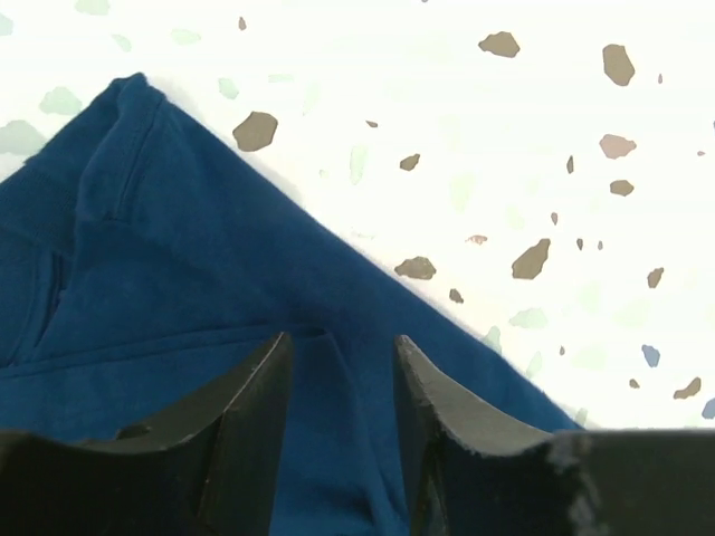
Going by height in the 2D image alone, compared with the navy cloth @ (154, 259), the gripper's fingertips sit lower.
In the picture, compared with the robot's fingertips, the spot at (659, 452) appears lower.
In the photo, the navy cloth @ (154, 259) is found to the left of the gripper.
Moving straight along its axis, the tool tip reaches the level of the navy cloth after 3.3 centimetres.
